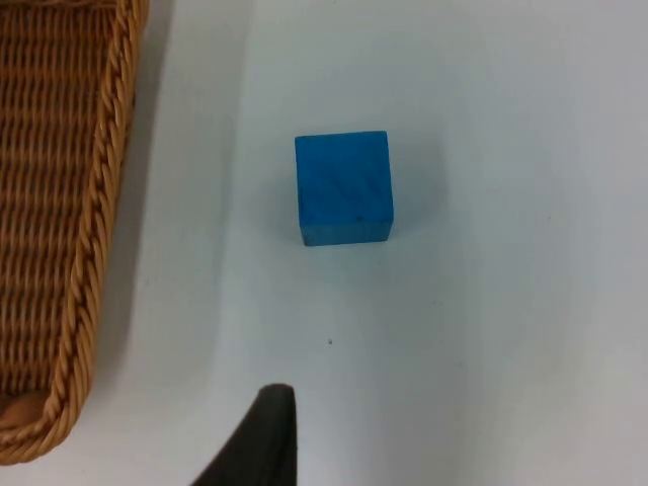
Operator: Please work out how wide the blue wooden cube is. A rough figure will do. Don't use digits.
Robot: Forty-eight millimetres
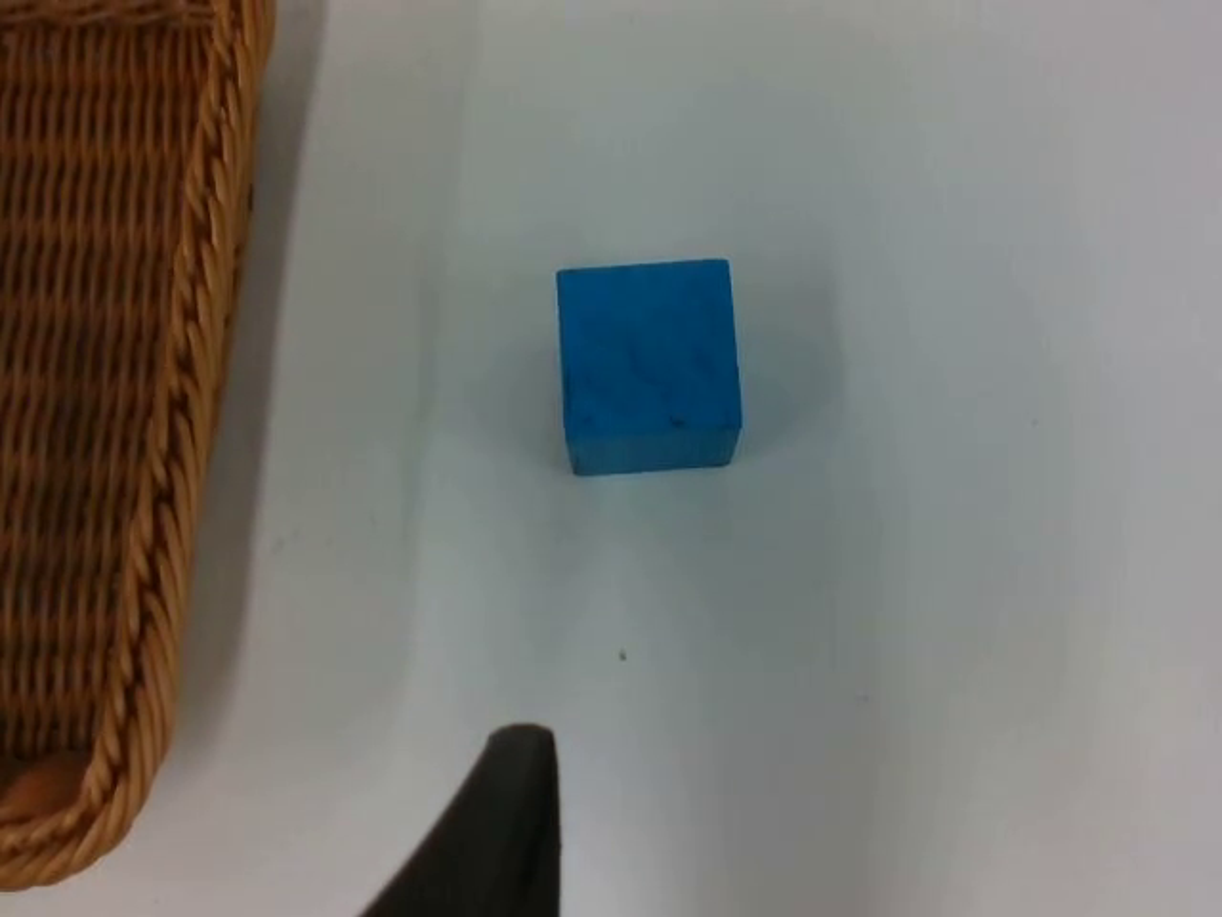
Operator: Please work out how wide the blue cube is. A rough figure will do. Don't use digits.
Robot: Forty-nine millimetres
